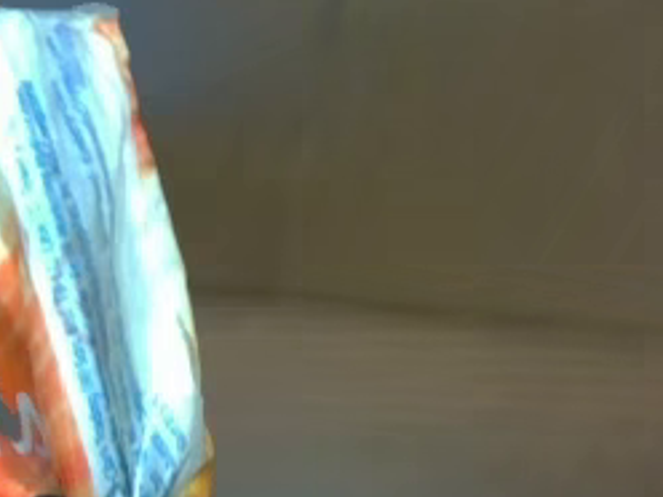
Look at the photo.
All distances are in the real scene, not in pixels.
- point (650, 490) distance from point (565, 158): 0.164 meters.
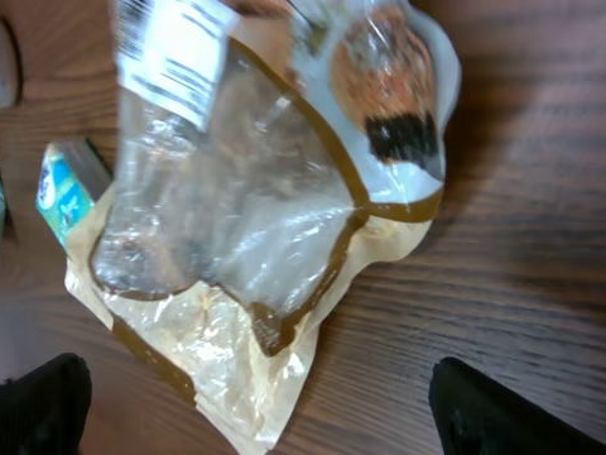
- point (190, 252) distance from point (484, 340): 0.103 meters.
